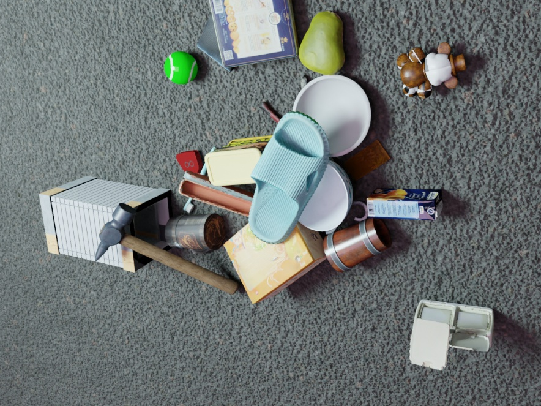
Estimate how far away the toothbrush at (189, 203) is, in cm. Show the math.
Edges: (216, 148), (186, 212)
Physical span across the view ≈ 15.6 cm
Apparent span = √((216 - 186)² + (212 - 148)²) = 71 px
Focal length ≈ 560 px
Depth = focal length · physical span / apparent span = 560 · 15.6 / 71 = 123.0 cm
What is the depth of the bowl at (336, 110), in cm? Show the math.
Edges: (309, 81), (361, 143)
Physical span across the view ≈ 14.9 cm
Apparent span = √((361 - 309)² + (143 - 81)²) = 81 px
Depth = focal length · physical span / apparent span = 560 · 14.9 / 81 = 103.0 cm
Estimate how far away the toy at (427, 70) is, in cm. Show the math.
Edges: (400, 77), (465, 62)
Physical span across the view ≈ 11.3 cm
Apparent span = √((465 - 400)² + (77 - 62)²) = 67 px
Depth = focal length · physical span / apparent span = 560 · 11.3 / 67 = 94.4 cm
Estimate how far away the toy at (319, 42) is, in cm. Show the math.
Edges: (322, 11), (322, 74)
Physical span across the view ≈ 11.3 cm
Apparent span = 74 - 11 = 63 px
Depth = focal length · physical span / apparent span = 560 · 11.3 / 63 = 100.4 cm
